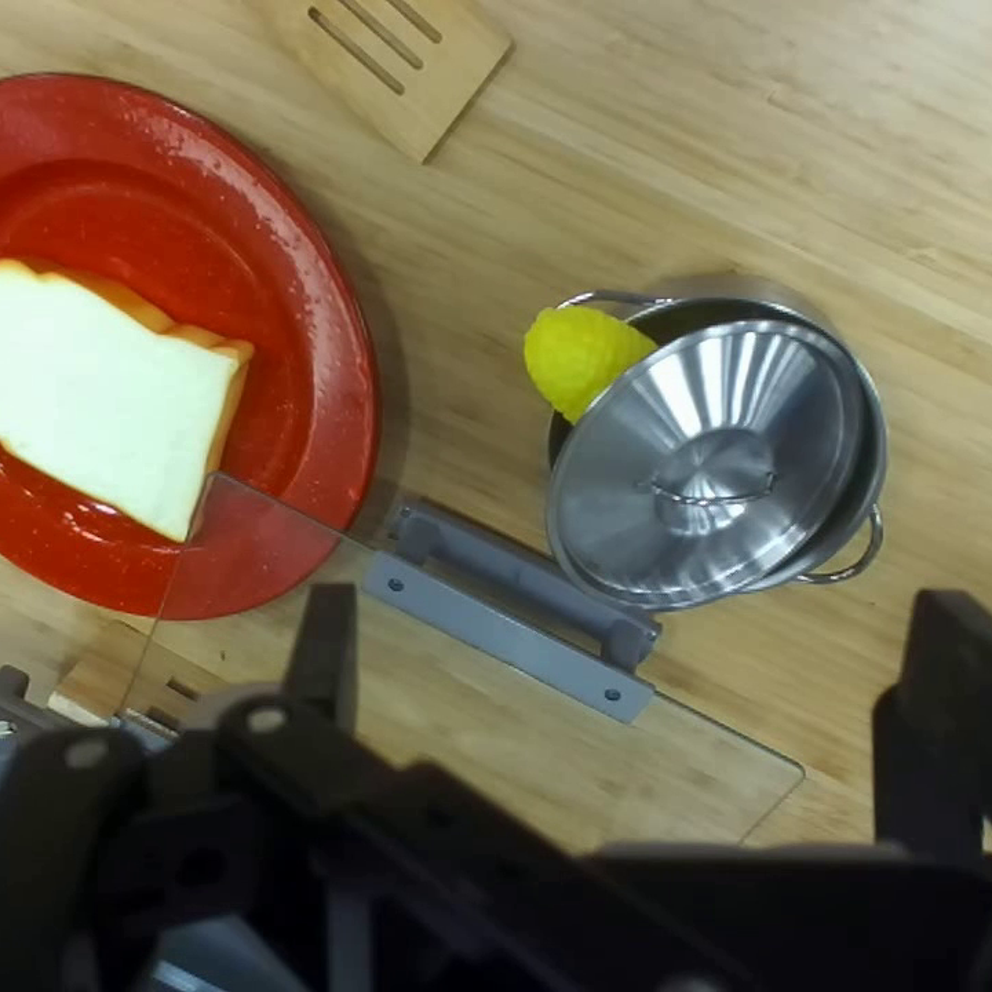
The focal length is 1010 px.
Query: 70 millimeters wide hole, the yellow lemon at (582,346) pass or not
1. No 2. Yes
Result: 2
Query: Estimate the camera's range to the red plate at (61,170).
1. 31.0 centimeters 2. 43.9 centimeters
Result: 2
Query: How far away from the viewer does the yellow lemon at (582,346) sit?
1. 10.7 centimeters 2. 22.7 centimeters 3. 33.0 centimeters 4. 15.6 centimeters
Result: 3
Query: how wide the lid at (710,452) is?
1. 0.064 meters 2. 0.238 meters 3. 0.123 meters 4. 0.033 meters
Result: 3
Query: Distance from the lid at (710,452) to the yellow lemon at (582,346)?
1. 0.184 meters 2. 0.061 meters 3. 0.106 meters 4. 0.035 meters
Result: 2
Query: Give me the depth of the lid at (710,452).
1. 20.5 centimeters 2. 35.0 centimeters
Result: 2
